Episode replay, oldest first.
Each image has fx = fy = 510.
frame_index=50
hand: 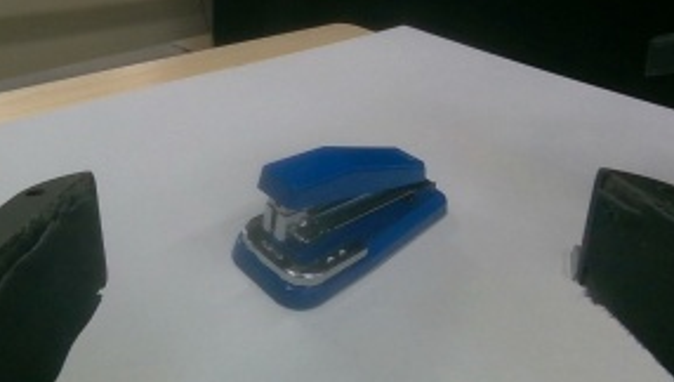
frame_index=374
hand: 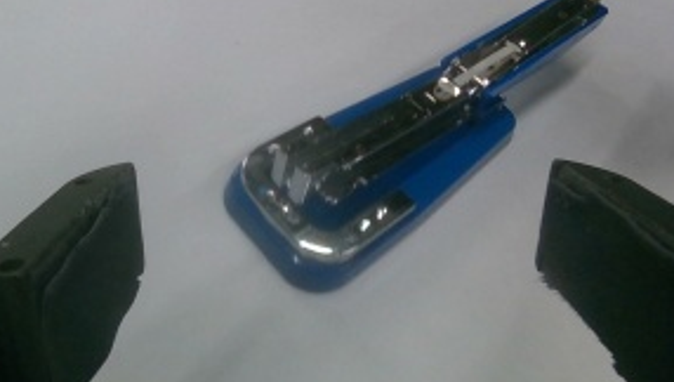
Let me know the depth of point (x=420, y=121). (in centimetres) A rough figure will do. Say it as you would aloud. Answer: Nineteen centimetres.
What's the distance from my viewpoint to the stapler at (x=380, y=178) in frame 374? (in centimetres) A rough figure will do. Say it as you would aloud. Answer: Nineteen centimetres.
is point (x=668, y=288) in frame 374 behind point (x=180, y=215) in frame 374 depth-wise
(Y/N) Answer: N.
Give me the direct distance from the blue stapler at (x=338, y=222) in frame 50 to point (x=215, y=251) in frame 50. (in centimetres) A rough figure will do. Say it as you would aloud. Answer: Seven centimetres.
